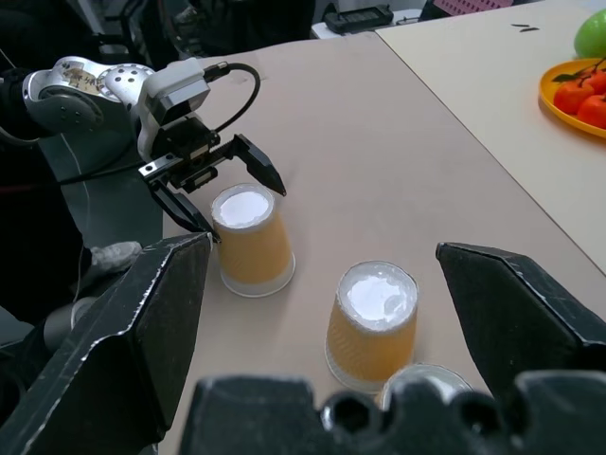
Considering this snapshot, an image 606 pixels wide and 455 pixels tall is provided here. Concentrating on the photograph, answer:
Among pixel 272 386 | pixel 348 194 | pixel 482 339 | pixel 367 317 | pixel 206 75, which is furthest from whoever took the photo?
pixel 348 194

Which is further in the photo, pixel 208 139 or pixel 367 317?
pixel 208 139

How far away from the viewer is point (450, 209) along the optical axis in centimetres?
39.1

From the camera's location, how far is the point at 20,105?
35.6cm

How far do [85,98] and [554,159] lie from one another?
20.05 inches

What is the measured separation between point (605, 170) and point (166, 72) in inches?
18.38

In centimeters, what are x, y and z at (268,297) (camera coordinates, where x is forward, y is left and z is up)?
(33.7, 2.6, -6.4)

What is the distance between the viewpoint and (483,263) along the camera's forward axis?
81mm

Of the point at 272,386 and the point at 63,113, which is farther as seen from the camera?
the point at 63,113

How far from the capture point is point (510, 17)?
0.719 metres

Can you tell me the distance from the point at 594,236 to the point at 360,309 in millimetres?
276

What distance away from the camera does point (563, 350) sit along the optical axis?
6.0cm

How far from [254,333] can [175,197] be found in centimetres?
13.2

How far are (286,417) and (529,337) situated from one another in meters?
0.048

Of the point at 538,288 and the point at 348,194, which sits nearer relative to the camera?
the point at 538,288

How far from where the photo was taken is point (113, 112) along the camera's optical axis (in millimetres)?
360

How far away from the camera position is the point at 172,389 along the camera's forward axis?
0.232 feet

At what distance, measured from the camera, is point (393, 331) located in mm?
226

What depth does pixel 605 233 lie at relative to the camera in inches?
14.03

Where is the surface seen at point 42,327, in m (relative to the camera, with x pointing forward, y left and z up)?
(0.477, 0.329, -0.132)

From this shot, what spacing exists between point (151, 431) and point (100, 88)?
370 millimetres

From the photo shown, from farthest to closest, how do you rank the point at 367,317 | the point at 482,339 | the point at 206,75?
the point at 206,75 → the point at 367,317 → the point at 482,339

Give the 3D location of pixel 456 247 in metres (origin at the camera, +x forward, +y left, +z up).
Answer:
(0.092, -0.039, -0.006)
